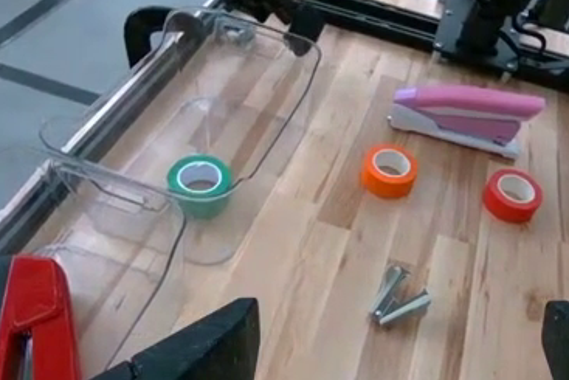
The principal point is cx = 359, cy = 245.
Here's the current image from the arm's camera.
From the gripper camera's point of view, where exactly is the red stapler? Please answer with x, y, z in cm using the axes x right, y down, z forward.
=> [-22.4, 8.7, 33.9]
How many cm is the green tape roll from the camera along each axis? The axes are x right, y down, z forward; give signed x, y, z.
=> [-16.6, -6.7, 51.7]
